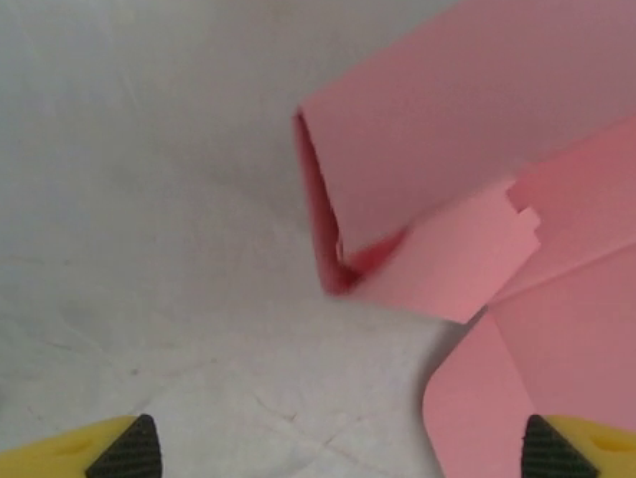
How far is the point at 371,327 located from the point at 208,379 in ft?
0.190

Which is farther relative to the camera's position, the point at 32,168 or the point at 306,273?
the point at 306,273

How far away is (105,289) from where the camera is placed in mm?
161

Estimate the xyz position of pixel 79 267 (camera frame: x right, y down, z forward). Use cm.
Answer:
(-6.7, 0.8, 15.9)

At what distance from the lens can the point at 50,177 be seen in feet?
0.525

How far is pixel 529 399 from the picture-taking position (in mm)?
199

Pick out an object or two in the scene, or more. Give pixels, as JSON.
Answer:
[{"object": "open sleeve", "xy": [487, 131]}]

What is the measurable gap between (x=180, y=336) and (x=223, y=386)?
2.0cm

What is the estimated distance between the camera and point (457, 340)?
0.209 m

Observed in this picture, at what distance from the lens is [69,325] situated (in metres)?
0.156

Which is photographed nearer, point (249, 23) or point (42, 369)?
point (42, 369)

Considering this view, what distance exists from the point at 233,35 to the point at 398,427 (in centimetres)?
14.5

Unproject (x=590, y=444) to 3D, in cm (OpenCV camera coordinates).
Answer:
(3.7, 2.8, 7.6)

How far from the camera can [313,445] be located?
17.9 cm

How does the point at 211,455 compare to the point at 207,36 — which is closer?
the point at 211,455

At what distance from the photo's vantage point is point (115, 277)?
16.3cm

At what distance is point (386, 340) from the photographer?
0.196m

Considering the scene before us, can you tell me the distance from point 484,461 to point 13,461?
0.534 ft
